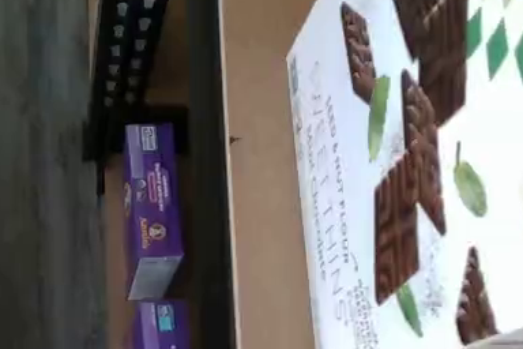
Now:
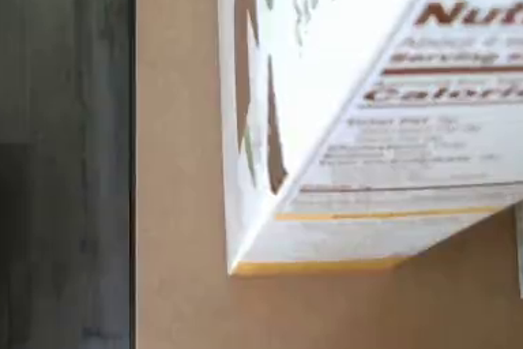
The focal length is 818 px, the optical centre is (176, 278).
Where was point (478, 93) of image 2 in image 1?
out of view
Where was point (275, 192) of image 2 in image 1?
[466, 343]
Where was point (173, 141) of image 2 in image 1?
[268, 284]
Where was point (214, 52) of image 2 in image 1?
[297, 211]
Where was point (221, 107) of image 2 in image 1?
[307, 256]
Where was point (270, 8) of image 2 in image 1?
[479, 215]
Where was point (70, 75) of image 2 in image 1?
[25, 197]
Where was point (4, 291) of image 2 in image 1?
out of view
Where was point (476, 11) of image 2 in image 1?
out of view
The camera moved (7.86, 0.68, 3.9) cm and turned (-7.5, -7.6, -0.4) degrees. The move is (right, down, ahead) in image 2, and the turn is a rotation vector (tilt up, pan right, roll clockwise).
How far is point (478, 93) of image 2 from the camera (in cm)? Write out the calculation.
In image 1: out of view, so can't triangulate
Depth by eye ≈ 9.9 cm
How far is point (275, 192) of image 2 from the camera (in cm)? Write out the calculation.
In image 1: (466, 343)
Lens distortion: small
With the camera's turn undone = (466, 343) rotated by (7.5, 7.6, 0.4) degrees = (594, 239)
Shift in x = 594 - 275 = 319 px
Pixels from centre = 594 - 176 = 418 px
Depth = (focal length * move right - pixels from centre * move ahead) / shift = (818 * 7.86 - 418 * 3.9) / 319 = (6429.48 - 1630.2) / 319 = 4799.28 / 319 = 15.0 cm
